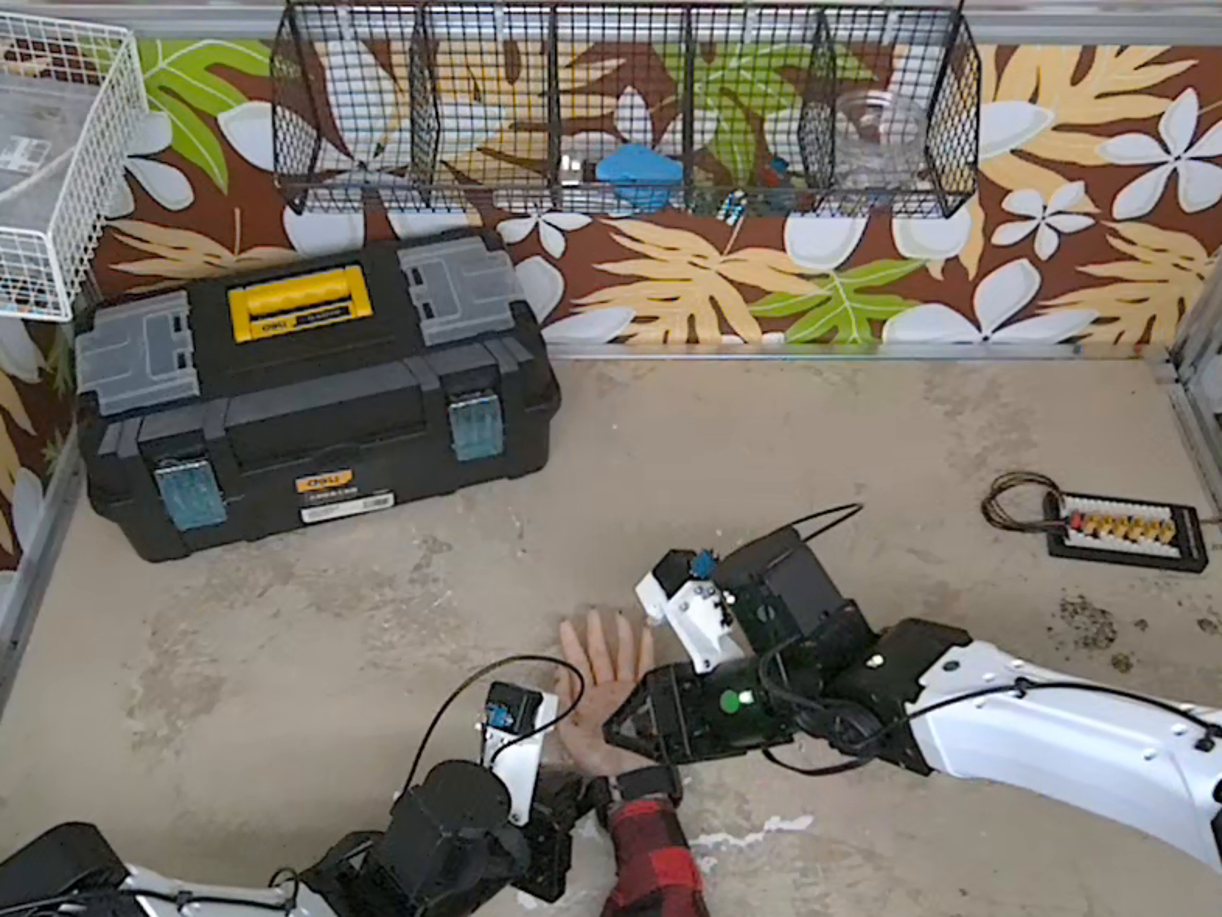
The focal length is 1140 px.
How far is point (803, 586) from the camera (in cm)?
69.4
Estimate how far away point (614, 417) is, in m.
1.185
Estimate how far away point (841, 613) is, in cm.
70.3
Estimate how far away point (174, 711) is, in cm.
96.9
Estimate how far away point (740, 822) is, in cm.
90.6
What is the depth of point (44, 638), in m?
1.020
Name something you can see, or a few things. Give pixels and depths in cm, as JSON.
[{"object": "black toolbox", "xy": [266, 392], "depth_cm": 96.6}, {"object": "small black electronic board", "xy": [1103, 527], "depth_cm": 106.7}]
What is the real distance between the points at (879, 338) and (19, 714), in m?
0.933
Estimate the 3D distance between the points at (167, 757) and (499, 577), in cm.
32.1
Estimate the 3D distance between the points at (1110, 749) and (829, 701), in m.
0.174
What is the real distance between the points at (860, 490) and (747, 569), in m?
0.448
